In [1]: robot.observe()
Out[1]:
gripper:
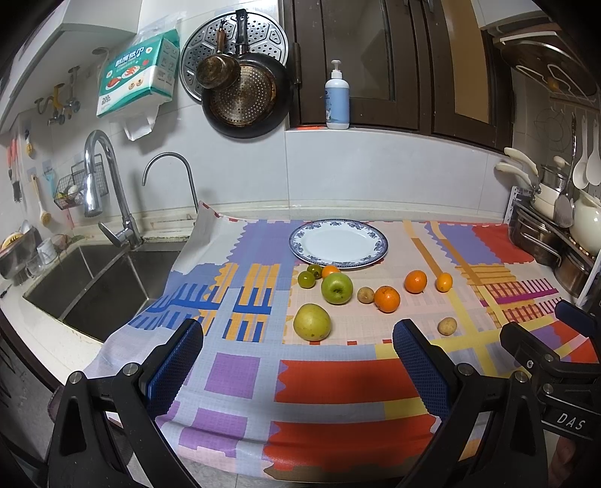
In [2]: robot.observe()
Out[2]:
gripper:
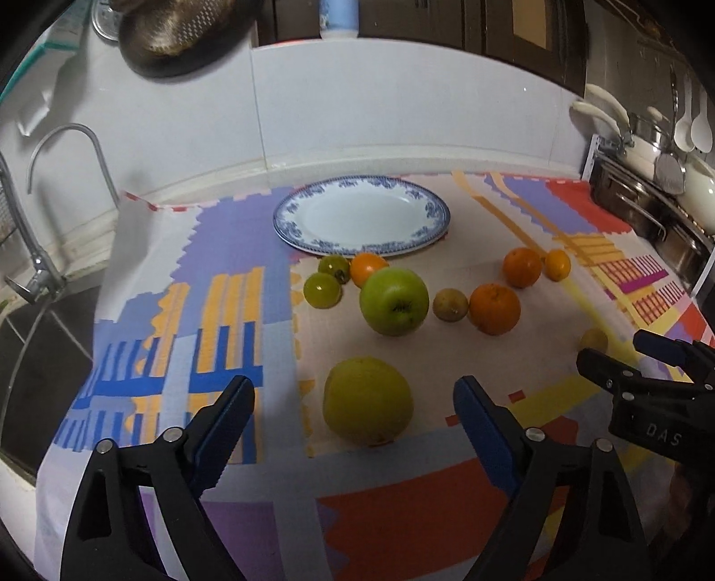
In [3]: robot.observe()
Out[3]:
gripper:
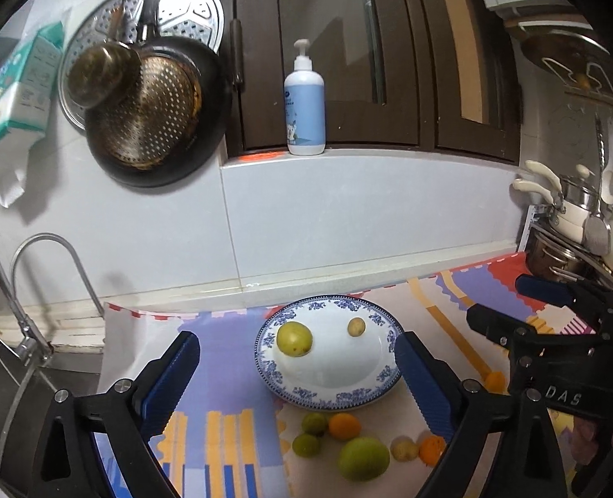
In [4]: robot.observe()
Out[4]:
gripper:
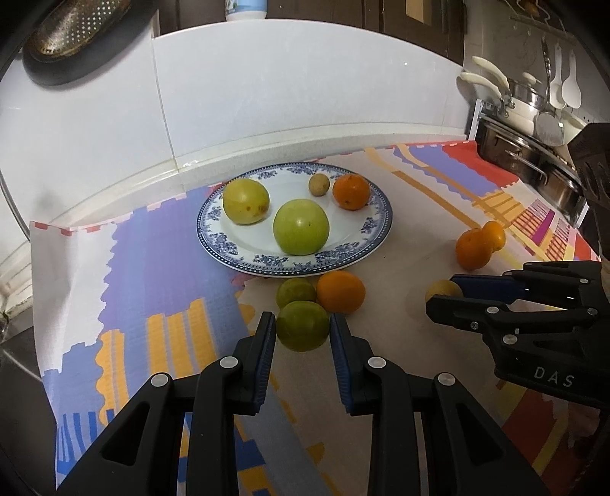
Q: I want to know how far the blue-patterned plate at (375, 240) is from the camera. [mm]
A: 208 millimetres.
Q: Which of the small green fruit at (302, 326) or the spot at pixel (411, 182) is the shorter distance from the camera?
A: Closer: the small green fruit at (302, 326)
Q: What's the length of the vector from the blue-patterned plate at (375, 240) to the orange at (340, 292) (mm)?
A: Roughly 77 millimetres in a straight line.
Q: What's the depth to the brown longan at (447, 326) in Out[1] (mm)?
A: Around 269 millimetres.
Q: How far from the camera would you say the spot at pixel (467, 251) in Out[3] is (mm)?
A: I'd say 488 millimetres.
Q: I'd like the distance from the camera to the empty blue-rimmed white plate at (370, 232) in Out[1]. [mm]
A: I'd estimate 538 millimetres.
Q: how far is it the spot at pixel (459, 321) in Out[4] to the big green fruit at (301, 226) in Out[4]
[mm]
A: Looks like 136 millimetres.
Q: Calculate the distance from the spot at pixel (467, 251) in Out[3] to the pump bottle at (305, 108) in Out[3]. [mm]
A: It comes to 451 millimetres.
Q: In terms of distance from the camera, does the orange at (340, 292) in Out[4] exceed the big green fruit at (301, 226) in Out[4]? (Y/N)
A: N
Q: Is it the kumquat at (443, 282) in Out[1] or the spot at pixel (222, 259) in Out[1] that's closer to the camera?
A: the kumquat at (443, 282) in Out[1]
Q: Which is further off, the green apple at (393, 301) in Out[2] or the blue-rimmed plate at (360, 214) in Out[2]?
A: The more distant is the blue-rimmed plate.
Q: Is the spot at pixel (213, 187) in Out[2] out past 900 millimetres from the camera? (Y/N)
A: N
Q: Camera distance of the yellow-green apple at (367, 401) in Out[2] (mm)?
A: 123 millimetres, roughly.
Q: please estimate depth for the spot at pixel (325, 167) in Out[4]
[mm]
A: Estimated at 323 millimetres.
